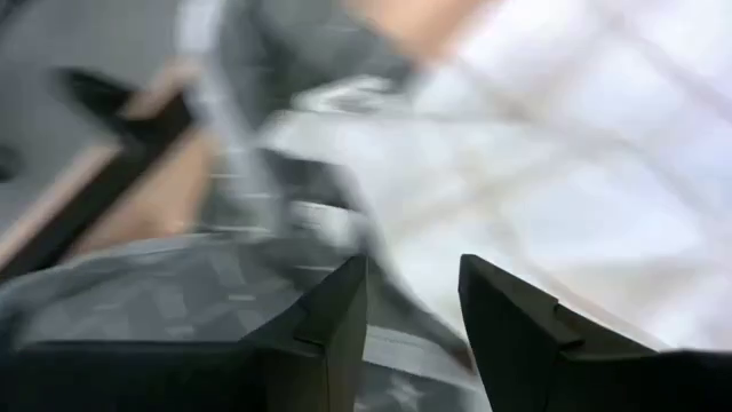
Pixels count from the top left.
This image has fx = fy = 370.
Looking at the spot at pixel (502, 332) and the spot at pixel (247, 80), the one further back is the spot at pixel (247, 80).
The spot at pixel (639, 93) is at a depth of 0.211 m.
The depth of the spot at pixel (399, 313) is 0.208 m.
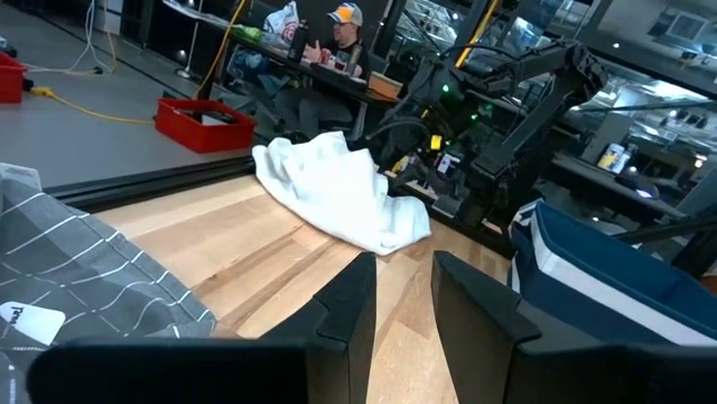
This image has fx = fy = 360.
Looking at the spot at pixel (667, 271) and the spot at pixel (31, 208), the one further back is the spot at pixel (667, 271).
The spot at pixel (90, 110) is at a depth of 2.473 m.
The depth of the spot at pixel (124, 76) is 3.397 m.
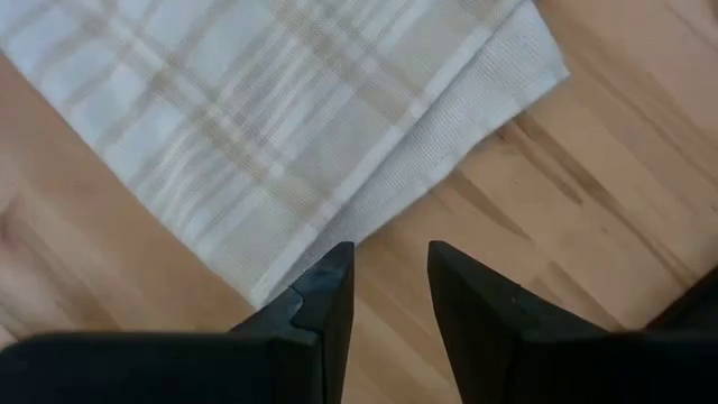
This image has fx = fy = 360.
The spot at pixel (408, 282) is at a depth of 0.205 m.
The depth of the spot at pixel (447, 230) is 0.200 m.
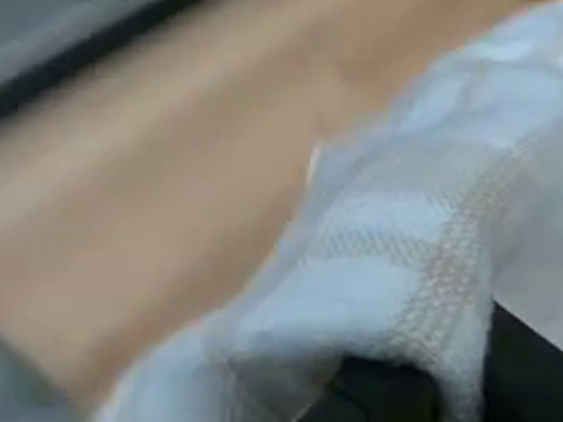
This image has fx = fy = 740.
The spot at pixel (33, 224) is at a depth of 0.403 m.
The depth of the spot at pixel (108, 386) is 0.356 m.
